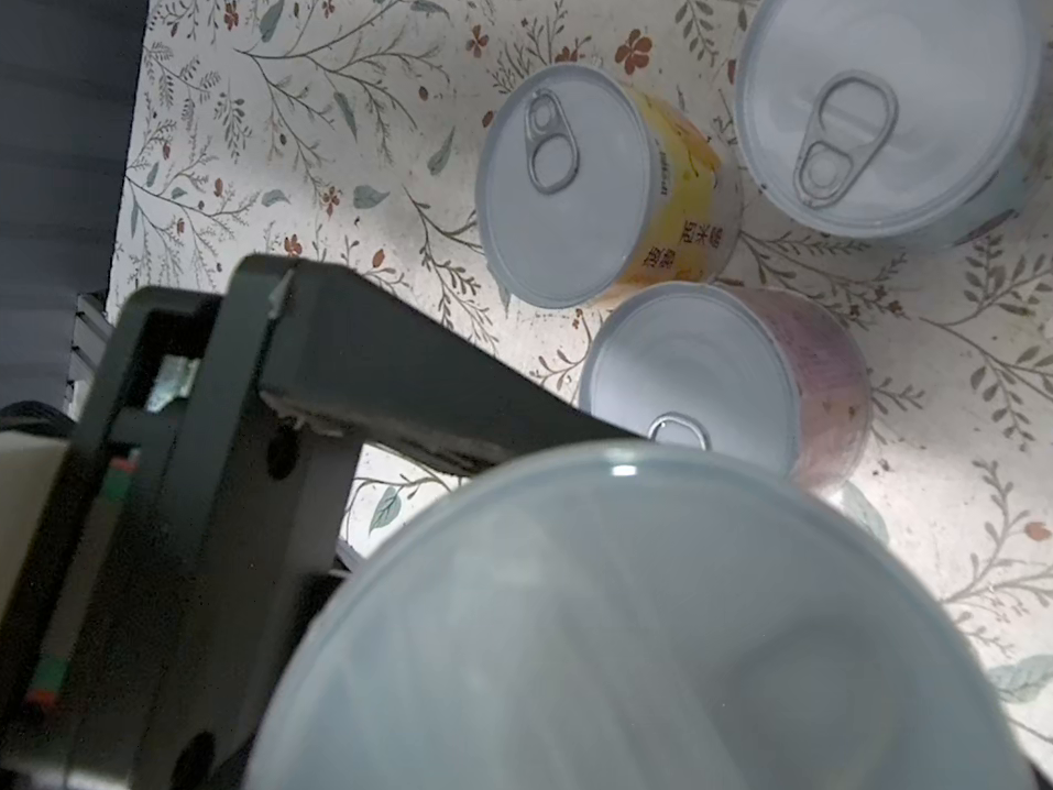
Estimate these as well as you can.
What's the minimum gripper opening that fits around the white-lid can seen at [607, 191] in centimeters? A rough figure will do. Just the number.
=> 9
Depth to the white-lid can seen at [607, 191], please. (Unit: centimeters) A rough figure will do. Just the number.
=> 23
